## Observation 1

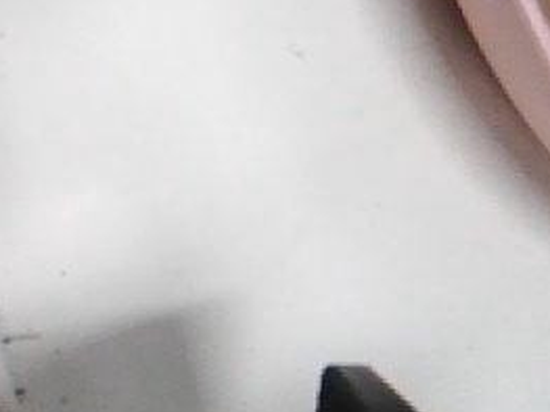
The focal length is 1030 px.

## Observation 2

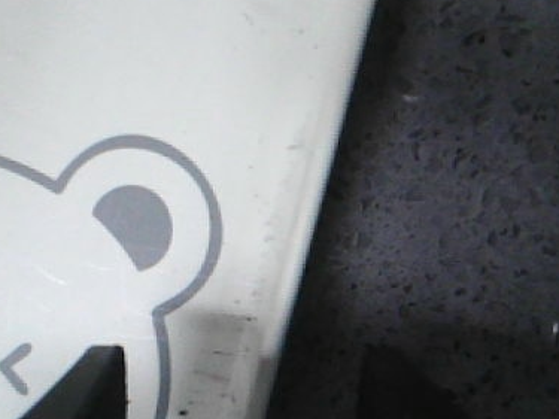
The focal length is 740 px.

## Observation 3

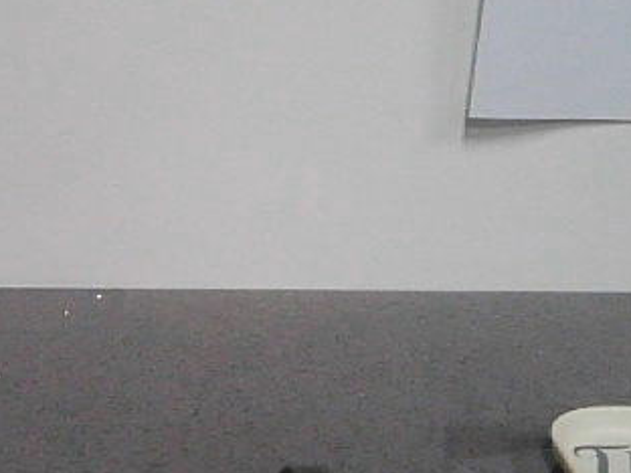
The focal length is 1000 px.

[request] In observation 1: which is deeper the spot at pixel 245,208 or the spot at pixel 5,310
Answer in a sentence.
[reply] The spot at pixel 245,208 is deeper.
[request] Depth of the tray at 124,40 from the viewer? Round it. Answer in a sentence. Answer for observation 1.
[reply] That's 6 inches.
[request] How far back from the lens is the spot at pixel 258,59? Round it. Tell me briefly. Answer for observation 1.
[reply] About 6 inches from the camera.
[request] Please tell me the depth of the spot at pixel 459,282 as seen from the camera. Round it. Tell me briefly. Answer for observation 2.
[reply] Around 5 inches.
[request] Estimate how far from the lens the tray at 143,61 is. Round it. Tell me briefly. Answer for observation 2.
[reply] Looks like 6 inches.
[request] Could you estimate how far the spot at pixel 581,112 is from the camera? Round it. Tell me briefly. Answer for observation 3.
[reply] Roughly 26 inches from the viewpoint.
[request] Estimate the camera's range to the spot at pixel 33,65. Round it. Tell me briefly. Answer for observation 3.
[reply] Close to 24 inches.
